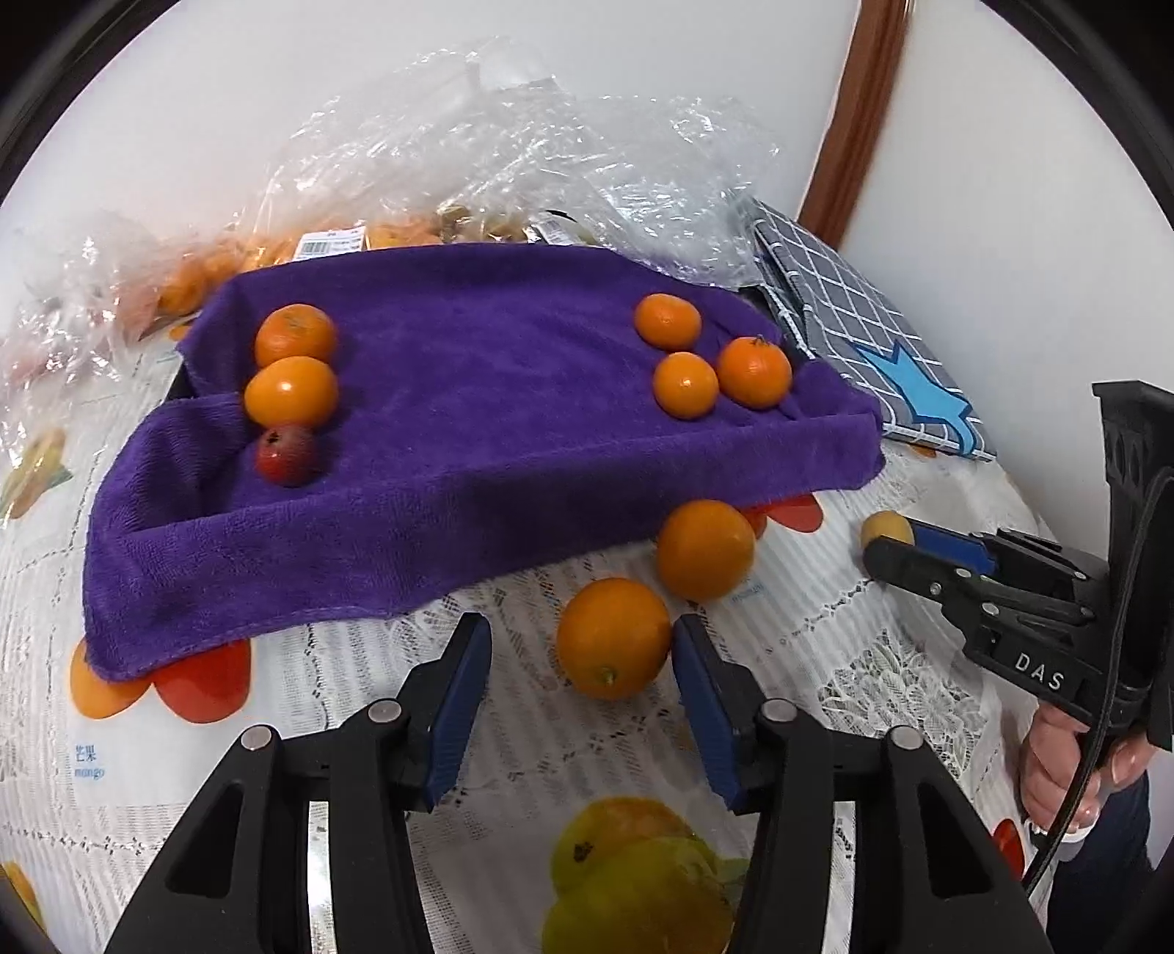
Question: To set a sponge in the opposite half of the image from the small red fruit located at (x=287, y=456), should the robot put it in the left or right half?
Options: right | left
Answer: right

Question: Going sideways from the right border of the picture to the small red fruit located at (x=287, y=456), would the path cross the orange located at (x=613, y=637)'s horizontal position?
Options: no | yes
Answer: yes

